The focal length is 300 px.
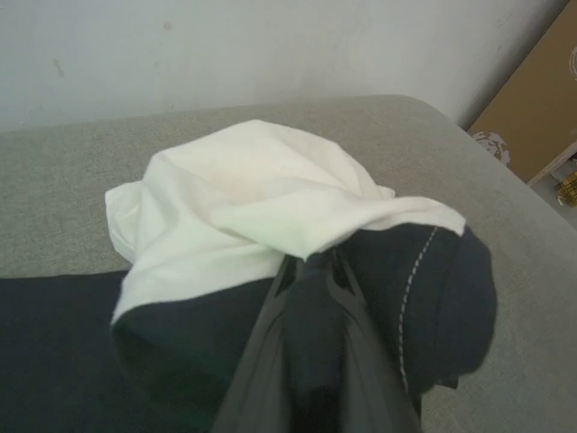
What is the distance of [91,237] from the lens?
0.206 m

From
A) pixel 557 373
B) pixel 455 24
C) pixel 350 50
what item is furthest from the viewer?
pixel 455 24

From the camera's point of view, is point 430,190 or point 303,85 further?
point 303,85

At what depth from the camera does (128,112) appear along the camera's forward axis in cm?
44.1

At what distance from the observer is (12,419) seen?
0.152 m

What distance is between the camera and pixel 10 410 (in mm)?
154

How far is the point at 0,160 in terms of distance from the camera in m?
0.238

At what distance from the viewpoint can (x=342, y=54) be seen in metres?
0.529

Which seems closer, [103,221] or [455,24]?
[103,221]

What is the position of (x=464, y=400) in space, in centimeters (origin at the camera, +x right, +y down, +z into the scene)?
(12.1, 12.8, 19.3)

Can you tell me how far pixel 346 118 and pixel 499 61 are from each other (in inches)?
28.62

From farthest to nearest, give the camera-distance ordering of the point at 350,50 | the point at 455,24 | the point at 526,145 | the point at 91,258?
the point at 526,145 → the point at 455,24 → the point at 350,50 → the point at 91,258

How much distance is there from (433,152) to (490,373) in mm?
272

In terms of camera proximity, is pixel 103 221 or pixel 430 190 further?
pixel 430 190

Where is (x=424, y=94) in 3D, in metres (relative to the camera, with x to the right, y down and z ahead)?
(0.354, -0.321, 0.735)

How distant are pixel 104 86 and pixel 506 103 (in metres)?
0.910

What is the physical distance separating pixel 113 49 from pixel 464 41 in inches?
27.96

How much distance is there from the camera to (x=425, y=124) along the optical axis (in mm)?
430

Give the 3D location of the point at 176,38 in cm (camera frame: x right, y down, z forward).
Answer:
(-14.4, -22.9, 39.2)

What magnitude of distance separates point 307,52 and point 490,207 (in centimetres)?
37.6

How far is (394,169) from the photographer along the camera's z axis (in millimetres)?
330

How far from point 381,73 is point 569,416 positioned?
0.618m

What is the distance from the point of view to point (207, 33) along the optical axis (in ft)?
1.321
